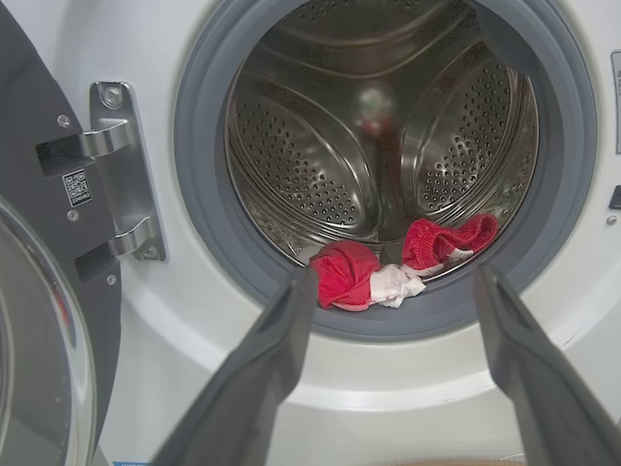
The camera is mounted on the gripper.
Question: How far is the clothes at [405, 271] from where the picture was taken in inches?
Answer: Depth: 17.0 inches.

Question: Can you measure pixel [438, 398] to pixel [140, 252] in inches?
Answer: Just about 12.2 inches.

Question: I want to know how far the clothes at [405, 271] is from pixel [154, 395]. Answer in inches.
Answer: That's roughly 10.8 inches.

